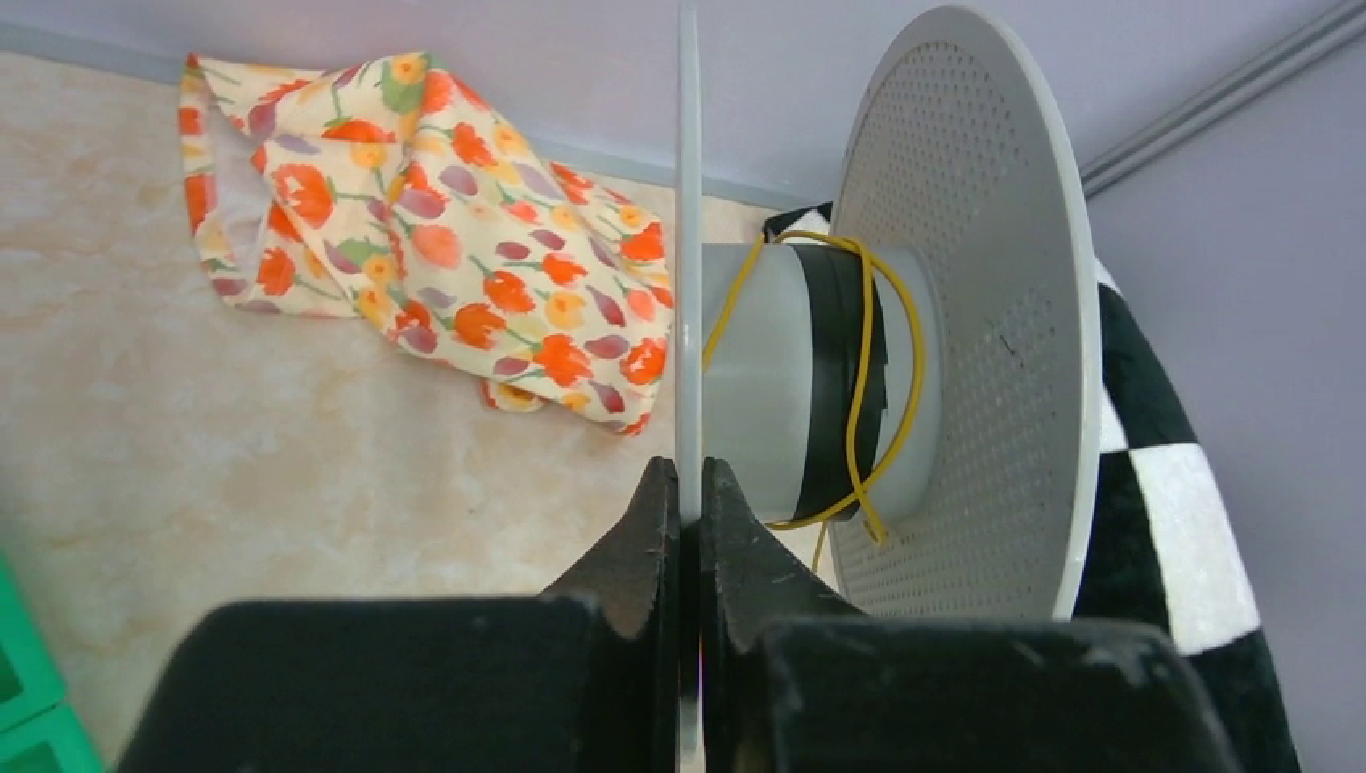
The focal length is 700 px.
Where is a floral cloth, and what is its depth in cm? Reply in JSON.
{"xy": [382, 210], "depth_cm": 48.9}
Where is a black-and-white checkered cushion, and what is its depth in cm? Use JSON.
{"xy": [1163, 578], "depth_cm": 51.8}
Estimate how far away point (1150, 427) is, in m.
0.562
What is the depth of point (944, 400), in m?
0.157
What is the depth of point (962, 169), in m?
0.148
